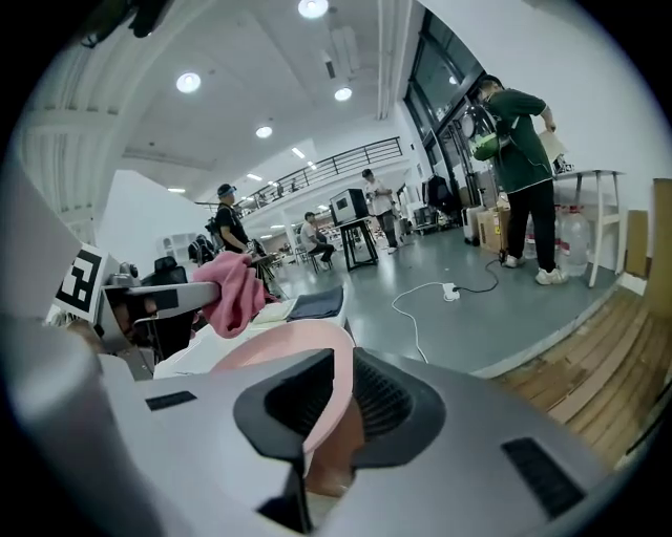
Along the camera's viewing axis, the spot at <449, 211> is 3.5 metres out.
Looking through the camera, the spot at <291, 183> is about 5.5 metres away.
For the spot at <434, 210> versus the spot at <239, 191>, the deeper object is the spot at <239, 191>.
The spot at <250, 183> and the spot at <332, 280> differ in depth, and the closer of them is the spot at <332, 280>.
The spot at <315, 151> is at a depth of 5.2 metres.
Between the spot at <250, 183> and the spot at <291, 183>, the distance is 1.9 metres.
